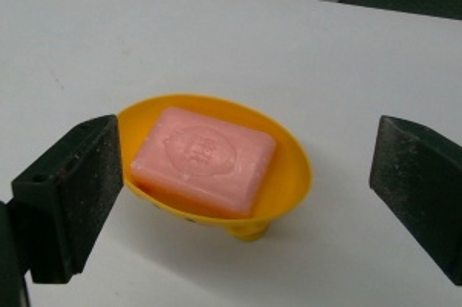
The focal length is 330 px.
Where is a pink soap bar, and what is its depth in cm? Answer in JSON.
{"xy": [200, 161], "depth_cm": 18.8}
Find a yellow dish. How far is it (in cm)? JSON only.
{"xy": [287, 177], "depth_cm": 19.1}
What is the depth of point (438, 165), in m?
0.076
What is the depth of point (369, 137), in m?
0.246
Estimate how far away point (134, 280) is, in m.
0.209
